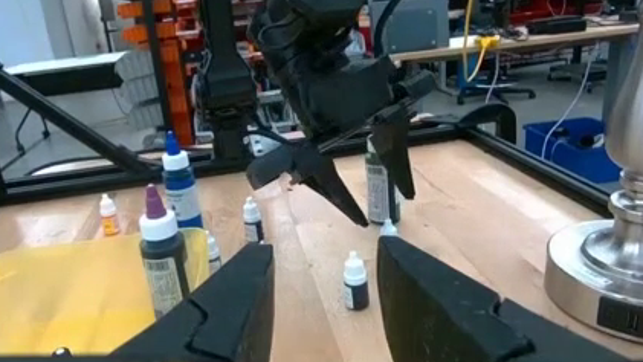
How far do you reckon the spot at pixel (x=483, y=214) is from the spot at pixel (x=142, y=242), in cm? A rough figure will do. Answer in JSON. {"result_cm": 36}
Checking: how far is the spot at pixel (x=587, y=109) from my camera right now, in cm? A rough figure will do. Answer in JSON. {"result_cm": 345}
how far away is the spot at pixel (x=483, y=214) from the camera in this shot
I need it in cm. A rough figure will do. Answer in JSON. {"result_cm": 54}
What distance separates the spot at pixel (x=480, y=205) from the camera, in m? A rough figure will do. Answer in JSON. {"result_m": 0.57}
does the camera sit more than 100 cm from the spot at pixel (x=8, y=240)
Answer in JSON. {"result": false}
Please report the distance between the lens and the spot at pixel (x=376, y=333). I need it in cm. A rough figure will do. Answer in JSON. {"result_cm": 37}
